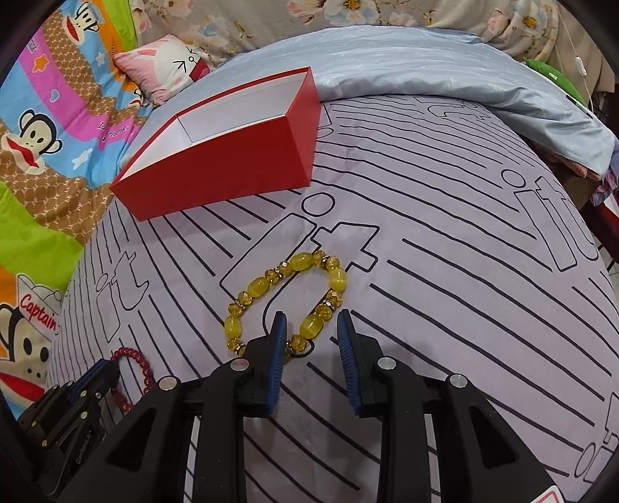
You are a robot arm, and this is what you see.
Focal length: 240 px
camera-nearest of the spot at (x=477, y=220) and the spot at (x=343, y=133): The spot at (x=477, y=220)
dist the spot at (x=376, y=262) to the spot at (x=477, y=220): 3.2 in
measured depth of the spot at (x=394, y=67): 10.6 in
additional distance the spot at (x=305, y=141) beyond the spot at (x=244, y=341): 2.0 in
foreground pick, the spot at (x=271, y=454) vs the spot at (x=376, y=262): The spot at (x=271, y=454)
